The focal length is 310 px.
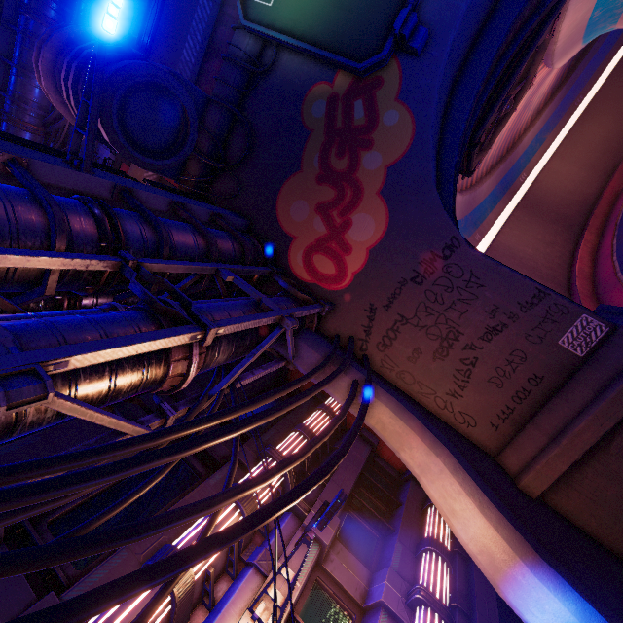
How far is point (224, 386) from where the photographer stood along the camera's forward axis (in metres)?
6.34

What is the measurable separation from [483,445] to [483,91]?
12825 mm

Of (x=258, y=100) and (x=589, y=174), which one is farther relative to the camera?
(x=589, y=174)

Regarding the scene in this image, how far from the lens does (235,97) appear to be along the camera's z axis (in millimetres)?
11078

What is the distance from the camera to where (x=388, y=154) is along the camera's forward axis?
926 centimetres

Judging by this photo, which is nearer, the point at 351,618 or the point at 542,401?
the point at 351,618

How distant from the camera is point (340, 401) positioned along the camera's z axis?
8.90m

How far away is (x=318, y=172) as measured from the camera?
33.5ft

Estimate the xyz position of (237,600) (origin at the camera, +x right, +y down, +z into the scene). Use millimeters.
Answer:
(-1422, 5512, 5949)

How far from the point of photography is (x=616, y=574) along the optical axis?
6.76m

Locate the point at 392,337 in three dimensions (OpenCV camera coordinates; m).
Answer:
(2.53, 0.80, 9.69)

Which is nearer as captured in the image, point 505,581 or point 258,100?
point 505,581

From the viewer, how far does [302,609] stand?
22.1 ft

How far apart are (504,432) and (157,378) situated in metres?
8.93

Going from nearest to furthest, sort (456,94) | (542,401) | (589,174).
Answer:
(542,401) → (456,94) → (589,174)

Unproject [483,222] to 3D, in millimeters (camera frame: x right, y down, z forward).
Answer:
(14918, -7734, 27047)

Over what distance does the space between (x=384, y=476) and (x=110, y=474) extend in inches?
428

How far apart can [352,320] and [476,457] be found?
506 centimetres

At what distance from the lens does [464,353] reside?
8.87 meters

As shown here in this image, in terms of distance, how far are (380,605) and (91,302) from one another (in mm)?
9393

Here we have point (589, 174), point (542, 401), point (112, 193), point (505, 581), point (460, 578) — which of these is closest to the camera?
point (505, 581)

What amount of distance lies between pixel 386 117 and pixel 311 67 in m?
3.20

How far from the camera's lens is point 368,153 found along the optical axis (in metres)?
9.50
